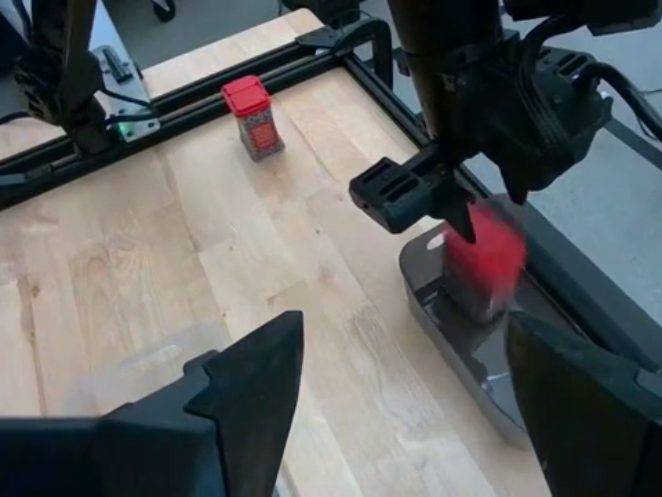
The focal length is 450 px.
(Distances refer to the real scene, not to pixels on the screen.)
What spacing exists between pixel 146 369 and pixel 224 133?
0.335m

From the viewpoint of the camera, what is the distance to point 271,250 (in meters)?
0.515

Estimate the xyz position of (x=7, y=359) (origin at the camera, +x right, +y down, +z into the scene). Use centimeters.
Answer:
(-33.8, 11.6, 48.9)

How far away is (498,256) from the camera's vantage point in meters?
0.352

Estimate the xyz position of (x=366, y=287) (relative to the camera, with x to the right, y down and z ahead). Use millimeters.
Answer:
(38, 41, 470)

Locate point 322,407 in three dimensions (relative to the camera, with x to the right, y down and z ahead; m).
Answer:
(-0.008, 0.146, 0.410)

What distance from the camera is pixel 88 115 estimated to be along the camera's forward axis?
1.908 feet

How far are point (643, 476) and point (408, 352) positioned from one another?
0.375 meters

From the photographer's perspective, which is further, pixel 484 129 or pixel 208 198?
pixel 208 198

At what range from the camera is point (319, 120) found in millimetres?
623

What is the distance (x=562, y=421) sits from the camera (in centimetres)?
7.7

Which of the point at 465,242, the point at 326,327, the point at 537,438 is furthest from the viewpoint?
the point at 326,327

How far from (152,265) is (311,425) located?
0.866 ft

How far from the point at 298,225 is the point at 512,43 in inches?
13.04

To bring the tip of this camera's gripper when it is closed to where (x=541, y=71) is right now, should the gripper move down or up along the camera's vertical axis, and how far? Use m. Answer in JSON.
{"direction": "up", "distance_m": 0.120}

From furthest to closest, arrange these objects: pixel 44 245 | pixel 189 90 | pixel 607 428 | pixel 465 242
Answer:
1. pixel 189 90
2. pixel 44 245
3. pixel 465 242
4. pixel 607 428

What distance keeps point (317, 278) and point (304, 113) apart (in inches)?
10.54

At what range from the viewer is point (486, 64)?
0.241m

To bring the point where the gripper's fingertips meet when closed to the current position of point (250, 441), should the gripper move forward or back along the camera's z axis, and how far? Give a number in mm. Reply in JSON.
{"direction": "back", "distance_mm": 39}

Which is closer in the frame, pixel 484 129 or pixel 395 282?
pixel 484 129

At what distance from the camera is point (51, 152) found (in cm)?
63.5

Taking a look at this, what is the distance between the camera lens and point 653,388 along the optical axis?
0.205 ft

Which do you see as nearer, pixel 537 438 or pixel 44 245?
pixel 537 438

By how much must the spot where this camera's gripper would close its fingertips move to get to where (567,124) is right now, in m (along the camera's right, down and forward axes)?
(0.106, -0.084, 0.118)

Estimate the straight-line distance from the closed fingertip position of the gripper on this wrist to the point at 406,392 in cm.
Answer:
32.2

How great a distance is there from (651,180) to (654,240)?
0.865ft

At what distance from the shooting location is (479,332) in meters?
0.419
